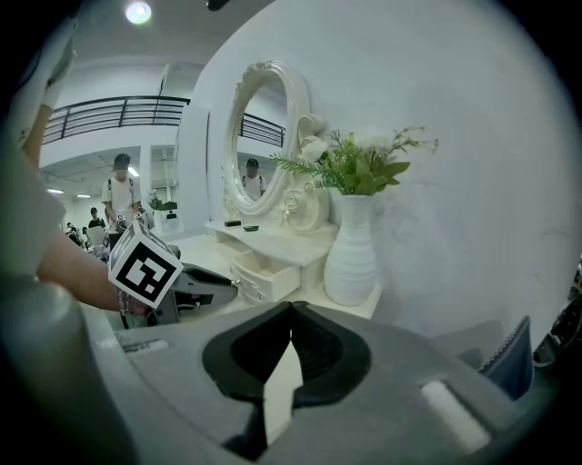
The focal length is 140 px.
Please verify whether the lens is less than 40 in from the desk at (195, 248). Yes or no?
Yes.
Distance of the white vase at (350, 250) from the lens, in inches? Reply in plain English.
The camera is separated from the white vase at (350, 250) by 8.6 in.
Depth of the spot at pixel (349, 113) from the viewer, in inches? Reply in plain English.
The distance between the lens and the spot at pixel (349, 113) is 10.2 in.
